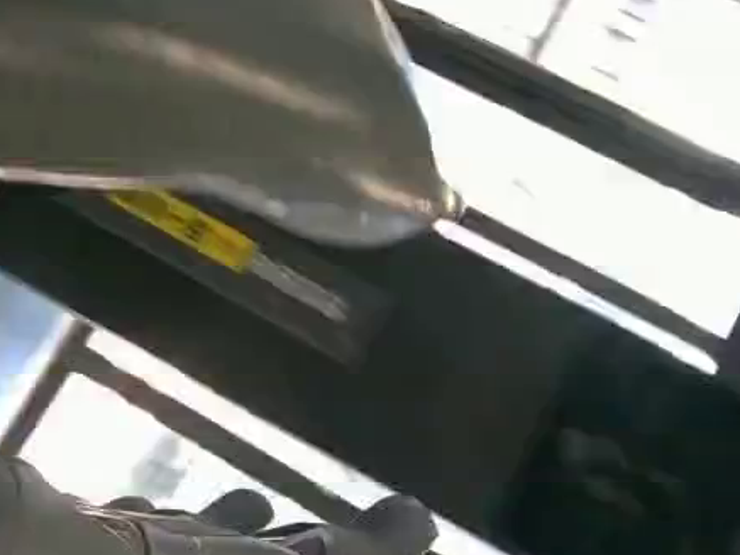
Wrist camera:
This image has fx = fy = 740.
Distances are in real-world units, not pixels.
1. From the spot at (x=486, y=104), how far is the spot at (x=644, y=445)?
2.79 m
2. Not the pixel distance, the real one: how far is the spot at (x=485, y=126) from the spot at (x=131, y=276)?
2.76 m
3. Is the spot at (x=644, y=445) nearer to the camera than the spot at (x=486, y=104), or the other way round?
The spot at (x=644, y=445)
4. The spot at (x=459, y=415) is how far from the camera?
0.41 m
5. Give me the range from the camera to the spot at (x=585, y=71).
2.98 m
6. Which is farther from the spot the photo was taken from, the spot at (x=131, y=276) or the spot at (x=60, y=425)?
The spot at (x=60, y=425)
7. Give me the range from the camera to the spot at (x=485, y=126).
3.05 m
